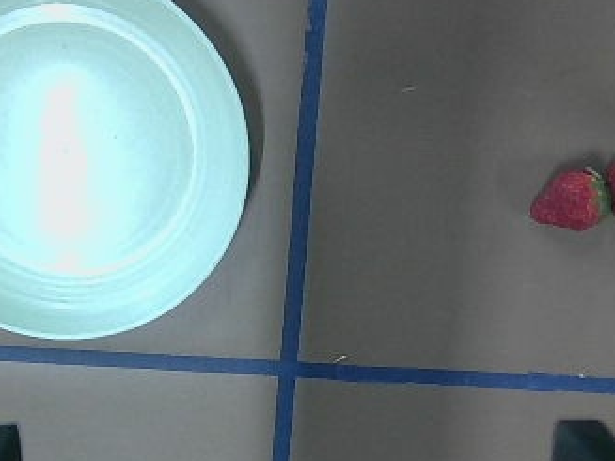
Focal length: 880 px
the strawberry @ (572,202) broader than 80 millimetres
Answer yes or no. no
